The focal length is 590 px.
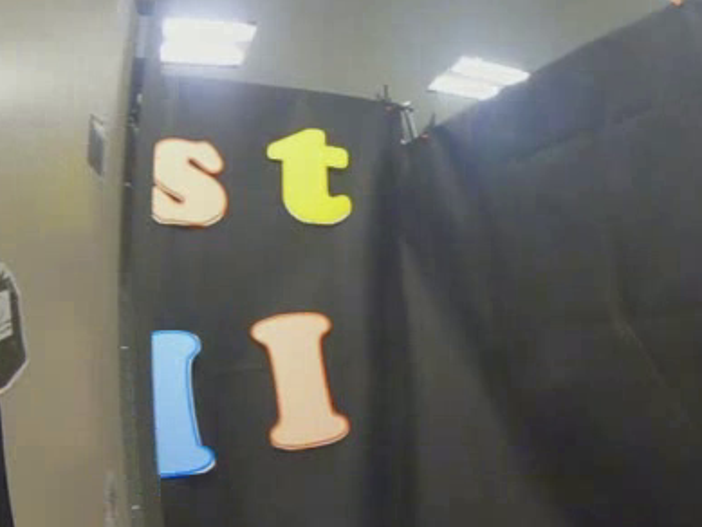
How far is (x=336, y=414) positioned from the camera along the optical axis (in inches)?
45.59

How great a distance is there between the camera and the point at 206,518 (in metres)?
0.995

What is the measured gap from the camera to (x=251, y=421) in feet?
3.582

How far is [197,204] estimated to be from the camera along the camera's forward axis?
3.940 ft

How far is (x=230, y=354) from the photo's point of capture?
1121 mm

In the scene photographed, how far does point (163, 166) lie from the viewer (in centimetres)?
119.9

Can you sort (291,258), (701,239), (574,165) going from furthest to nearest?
(291,258), (574,165), (701,239)

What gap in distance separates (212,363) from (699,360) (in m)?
0.858

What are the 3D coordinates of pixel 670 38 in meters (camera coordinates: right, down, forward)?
(0.517, -0.437, 0.799)

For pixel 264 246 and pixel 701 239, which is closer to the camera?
pixel 701 239

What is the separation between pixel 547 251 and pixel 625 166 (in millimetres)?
234

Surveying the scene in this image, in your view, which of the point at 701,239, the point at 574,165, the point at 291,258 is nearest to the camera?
the point at 701,239

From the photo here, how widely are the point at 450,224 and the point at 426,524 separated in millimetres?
717

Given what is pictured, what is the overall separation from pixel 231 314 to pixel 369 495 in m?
0.509

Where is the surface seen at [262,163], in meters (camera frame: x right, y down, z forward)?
(-0.192, -0.258, 1.287)

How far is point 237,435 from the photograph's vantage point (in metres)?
1.072

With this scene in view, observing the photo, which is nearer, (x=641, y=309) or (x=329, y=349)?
(x=641, y=309)

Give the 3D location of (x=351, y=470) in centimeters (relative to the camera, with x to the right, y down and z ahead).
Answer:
(0.3, 47.7, 112.9)

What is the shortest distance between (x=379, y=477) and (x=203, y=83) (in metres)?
1.080

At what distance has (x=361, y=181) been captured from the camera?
1365 millimetres

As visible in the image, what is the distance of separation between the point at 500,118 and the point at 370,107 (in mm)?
404

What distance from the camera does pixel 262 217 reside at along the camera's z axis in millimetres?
1245

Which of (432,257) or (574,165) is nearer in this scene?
(574,165)
